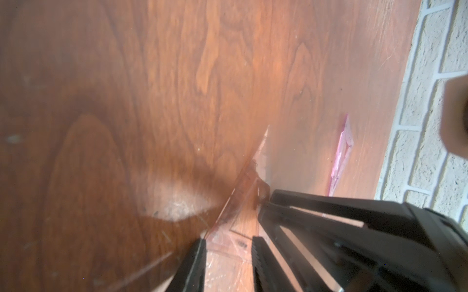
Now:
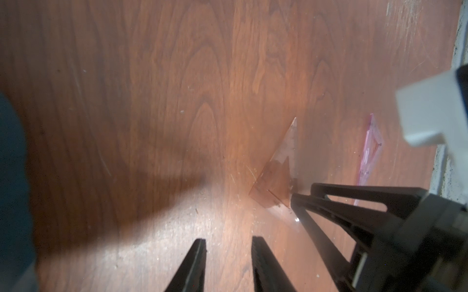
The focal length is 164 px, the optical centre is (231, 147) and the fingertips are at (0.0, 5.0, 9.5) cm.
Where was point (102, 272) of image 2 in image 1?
out of view
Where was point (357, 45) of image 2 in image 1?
[341, 28]
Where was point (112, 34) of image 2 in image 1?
out of view
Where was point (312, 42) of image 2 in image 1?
[291, 14]
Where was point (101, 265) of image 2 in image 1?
out of view
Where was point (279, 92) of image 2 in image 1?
[243, 90]
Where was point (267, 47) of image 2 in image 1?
[222, 9]
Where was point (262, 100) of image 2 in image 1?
[215, 103]
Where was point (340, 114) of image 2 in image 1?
[317, 117]
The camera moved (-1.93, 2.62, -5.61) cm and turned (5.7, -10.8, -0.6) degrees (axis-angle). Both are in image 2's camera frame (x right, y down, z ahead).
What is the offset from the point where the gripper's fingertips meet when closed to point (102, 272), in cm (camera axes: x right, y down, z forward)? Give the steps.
In image 1: out of view, so can't triangulate
Estimated depth ≈ 10.1 cm
Right of the camera ≈ -8.0 cm
Down from the camera ≈ 7.2 cm
Offset = (right, down, depth) − fingertips = (-8.0, 7.2, 10.1) − (0.0, 5.0, 9.5) = (-8.0, 2.2, 0.6) cm
Between the fingers? no
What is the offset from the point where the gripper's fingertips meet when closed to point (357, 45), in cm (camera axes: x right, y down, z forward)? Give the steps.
In image 1: (341, 28)
Lens distortion: small
With the camera's turn undone = (341, 28) rotated by (-5.7, 10.8, 0.6) degrees = (384, 36)
Shift in x = 384 − 357 = 27 px
Pixels from centre = 384 − 231 = 153 px
Depth = (focal length × move right − pixels from centre × move ahead) / shift = (164 × (-1.93) − 153 × (-5.61)) / 27 = (-316.52 − (-858.33)) / 27 = 541.81 / 27 = 20.1 cm
Right of the camera ≈ 15.6 cm
Down from the camera ≈ -11.8 cm
Offset = (right, down, depth) − fingertips = (15.6, -11.8, 20.1) − (0.0, 5.0, 9.5) = (15.6, -16.8, 10.6) cm
Between the fingers? no
